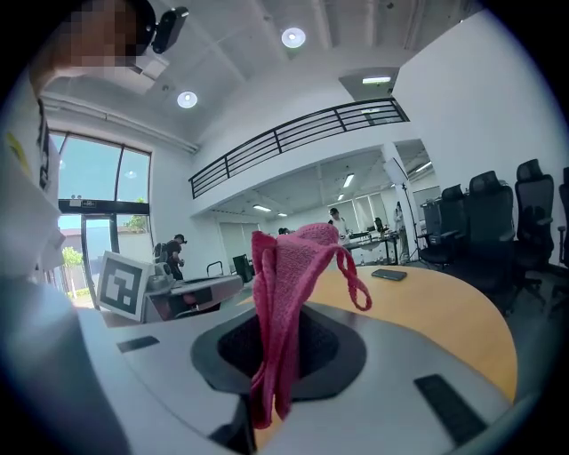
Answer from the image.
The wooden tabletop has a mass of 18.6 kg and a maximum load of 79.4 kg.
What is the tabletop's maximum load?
79.4 kg
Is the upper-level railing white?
No, it's black.
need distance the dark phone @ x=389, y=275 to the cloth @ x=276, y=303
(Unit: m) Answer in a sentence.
Taking depth into account, the dark phone @ x=389, y=275 and the cloth @ x=276, y=303 are 0.67 m apart.
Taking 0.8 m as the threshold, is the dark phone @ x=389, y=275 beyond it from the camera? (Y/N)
N
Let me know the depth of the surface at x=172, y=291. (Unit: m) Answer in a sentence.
The surface at x=172, y=291 appears at a camera distance of 0.13 m.
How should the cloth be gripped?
Pinch a fold firmly between the fingers.
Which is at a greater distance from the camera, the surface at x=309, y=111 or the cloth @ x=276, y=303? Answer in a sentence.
Between the surface at x=309, y=111 and the cloth @ x=276, y=303, the object deeper in the scene is the surface at x=309, y=111.
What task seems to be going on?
A gripper seems to be handling a pink cloth over a table.
